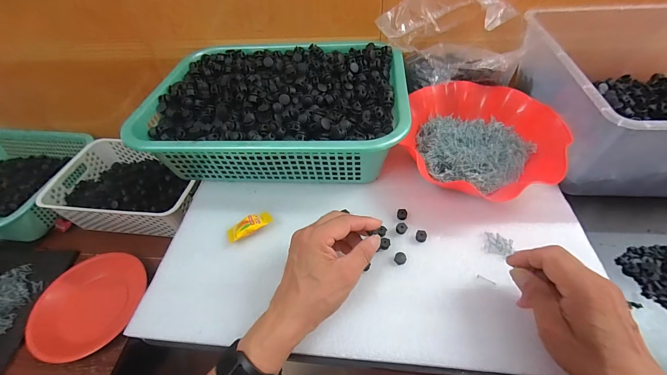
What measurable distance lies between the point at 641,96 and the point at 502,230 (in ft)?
1.22

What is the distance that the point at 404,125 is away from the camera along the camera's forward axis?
1.208ft

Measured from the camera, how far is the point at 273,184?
0.46 metres

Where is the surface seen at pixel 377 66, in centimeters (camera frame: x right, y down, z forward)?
(7.2, -19.8, 48.9)

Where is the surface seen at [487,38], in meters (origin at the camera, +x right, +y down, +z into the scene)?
(0.258, -0.250, 0.504)

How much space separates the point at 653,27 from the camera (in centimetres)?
50.6

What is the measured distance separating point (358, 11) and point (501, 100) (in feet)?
0.93

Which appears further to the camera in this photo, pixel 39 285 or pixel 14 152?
pixel 14 152

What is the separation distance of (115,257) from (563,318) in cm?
74.0

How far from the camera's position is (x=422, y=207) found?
1.335 feet

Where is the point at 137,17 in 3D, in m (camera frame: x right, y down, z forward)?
(-0.366, -0.317, 0.560)

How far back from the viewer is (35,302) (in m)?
0.58

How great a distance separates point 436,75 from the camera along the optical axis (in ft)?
1.48

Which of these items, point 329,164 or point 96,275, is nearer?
point 329,164

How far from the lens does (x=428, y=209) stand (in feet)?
1.33

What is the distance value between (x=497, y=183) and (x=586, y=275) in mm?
172

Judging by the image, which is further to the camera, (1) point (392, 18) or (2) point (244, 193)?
(1) point (392, 18)

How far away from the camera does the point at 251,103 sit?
467mm

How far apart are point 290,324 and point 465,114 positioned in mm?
423

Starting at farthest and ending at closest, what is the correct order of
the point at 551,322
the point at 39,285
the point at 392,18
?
the point at 39,285
the point at 392,18
the point at 551,322

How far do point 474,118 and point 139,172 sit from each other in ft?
2.34

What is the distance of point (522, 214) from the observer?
0.39 meters

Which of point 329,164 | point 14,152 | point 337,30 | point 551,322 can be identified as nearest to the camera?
point 551,322
